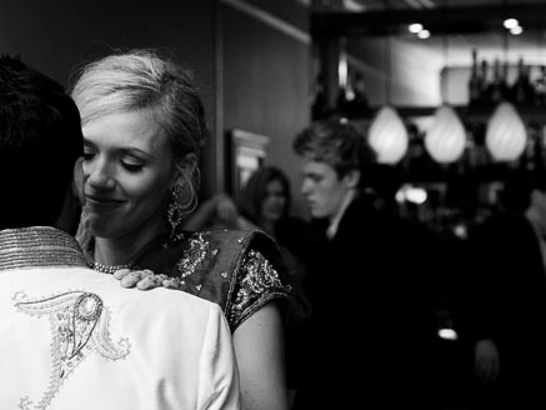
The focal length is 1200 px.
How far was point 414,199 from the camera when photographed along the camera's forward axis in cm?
928

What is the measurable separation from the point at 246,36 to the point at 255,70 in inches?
11.6

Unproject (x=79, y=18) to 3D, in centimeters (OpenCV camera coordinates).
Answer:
(-106, -102, 655)

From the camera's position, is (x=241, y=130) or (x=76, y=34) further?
(x=241, y=130)

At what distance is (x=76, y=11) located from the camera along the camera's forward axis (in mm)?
6524

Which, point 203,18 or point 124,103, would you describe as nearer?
point 124,103

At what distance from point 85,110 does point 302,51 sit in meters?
8.27

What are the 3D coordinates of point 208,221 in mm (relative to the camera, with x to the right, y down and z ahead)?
(-352, 91, 6478)

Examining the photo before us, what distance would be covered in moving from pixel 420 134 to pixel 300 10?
163 centimetres

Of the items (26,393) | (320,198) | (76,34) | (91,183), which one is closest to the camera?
(26,393)

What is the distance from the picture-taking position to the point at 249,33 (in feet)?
30.0

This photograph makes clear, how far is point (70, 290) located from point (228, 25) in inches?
305

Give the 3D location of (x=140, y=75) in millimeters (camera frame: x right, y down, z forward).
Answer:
(-193, -189, 1752)

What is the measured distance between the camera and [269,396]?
1.58m

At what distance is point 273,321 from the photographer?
1.67m

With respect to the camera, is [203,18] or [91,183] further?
[203,18]

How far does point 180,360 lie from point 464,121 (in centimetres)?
757

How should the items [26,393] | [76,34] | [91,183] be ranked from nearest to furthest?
[26,393] → [91,183] → [76,34]

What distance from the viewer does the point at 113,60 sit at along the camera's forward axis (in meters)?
1.80

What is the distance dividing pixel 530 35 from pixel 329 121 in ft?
16.5

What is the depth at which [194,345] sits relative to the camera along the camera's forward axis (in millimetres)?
1219

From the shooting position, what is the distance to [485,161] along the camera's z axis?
847cm

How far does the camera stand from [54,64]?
249 inches
